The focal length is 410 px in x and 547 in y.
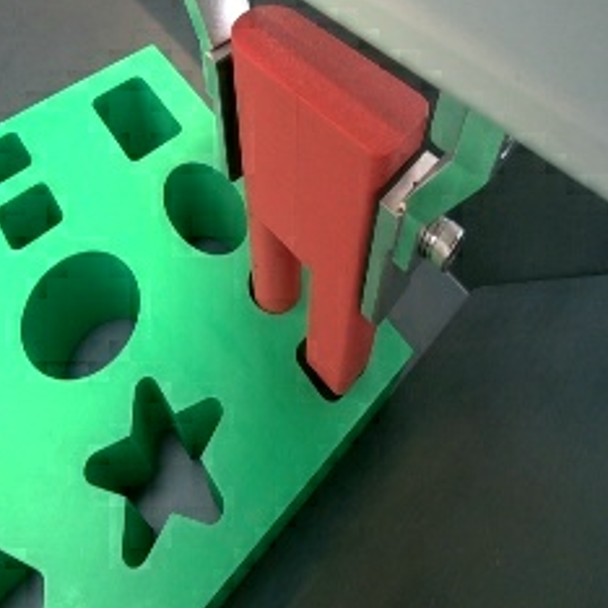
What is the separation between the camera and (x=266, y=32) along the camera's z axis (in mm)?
117

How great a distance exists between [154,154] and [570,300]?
230 millimetres

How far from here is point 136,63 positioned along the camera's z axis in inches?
10.20

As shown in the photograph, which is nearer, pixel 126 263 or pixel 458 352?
pixel 126 263

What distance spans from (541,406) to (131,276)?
0.630 feet

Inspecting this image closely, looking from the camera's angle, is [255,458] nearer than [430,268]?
Yes

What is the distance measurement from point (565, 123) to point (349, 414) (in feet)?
0.417

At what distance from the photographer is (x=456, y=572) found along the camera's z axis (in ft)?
0.456

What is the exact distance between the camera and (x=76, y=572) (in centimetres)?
14.2

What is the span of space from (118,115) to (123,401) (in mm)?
161

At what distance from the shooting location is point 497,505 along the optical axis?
150mm

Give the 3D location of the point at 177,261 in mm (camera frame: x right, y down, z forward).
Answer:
(-63, -16, 200)

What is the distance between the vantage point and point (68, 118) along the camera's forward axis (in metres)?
0.233

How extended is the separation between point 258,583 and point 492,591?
0.316 ft

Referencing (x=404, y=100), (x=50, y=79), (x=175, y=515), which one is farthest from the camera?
(x=50, y=79)

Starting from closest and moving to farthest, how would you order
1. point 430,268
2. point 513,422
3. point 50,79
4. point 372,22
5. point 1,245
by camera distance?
point 372,22
point 513,422
point 1,245
point 430,268
point 50,79

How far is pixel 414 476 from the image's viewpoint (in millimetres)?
179

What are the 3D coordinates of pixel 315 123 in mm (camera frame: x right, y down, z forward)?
(3, -36, 107)

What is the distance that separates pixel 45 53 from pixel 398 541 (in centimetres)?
38.4

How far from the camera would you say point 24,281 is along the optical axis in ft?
0.611

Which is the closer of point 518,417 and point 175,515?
point 175,515

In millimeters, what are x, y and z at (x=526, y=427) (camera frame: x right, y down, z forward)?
(91, 38, 168)

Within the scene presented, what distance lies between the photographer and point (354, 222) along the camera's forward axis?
11.4 cm
